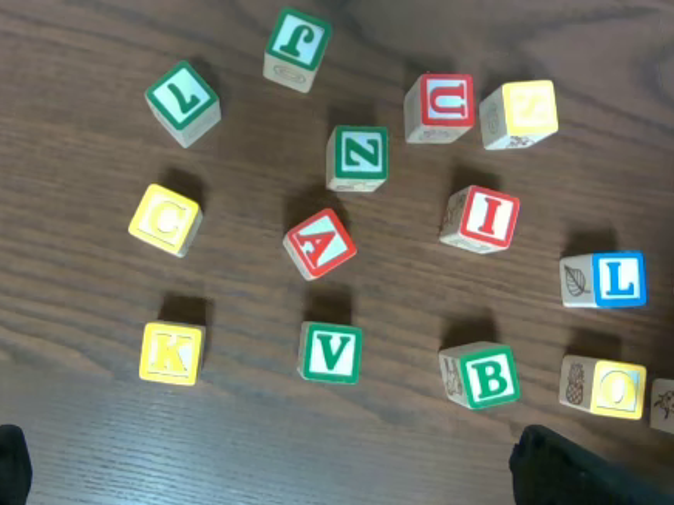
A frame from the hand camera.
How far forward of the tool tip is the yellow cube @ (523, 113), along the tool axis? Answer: around 0.222 m
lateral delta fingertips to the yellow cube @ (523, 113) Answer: right: 0.145 m
